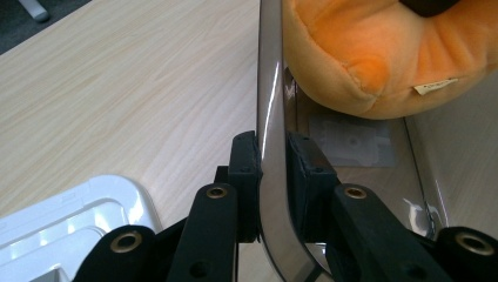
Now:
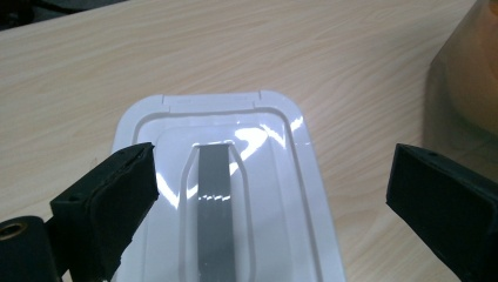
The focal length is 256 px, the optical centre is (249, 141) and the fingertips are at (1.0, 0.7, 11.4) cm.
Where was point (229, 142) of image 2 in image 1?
[57, 267]
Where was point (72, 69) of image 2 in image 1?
out of view
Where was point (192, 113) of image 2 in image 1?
[13, 240]
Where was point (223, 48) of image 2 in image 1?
[48, 131]
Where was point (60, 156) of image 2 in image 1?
out of view
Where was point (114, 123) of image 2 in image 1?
out of view
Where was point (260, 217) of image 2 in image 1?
out of view
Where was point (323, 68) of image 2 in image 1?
[167, 115]
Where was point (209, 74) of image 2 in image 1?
[34, 174]
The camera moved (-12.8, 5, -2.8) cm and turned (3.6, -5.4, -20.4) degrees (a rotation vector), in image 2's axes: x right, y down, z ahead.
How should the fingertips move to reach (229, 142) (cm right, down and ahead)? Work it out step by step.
Match in image 1: (57, 267)
Lens distortion: small
With the camera's turn undone = (57, 267) rotated by (-3.6, 5.4, 20.4) degrees = (56, 209)
Shift in x = 56 - 229 = -173 px
Pixels from centre = 56 - 249 = -193 px
Depth = (focal length * move right - pixels from centre * move ahead) / shift = (256 * (-12.8) - (-193) * (-2.8)) / (-173) = (-3276.8 - 540.4) / (-173) = -3817.2 / (-173) = 22.1 cm
Right of the camera = (x - centre x) * depth / focal length = (229 - 249) * 22.1 / 256 = -1.7 cm
Down from the camera = (y - centre y) * depth / focal length = (142 - 141) * 22.1 / 256 = 0.1 cm
From the fingertips = (right, down, depth) - fingertips = (-1.7, 0.1, 22.1) - (1.0, 0.7, 11.4) = (-2.7, -0.6, 10.7) cm
Between the fingers? no
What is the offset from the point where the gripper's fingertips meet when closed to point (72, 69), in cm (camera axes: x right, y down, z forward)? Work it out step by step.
Match in image 1: out of view, so can't triangulate
Depth ~ 26.7 cm
Right of the camera ~ -18.7 cm
Down from the camera ~ -7.5 cm
From the fingertips = (right, down, depth) - fingertips = (-18.7, -7.5, 26.7) - (1.0, 0.7, 11.4) = (-19.7, -8.2, 15.3) cm
Between the fingers? no
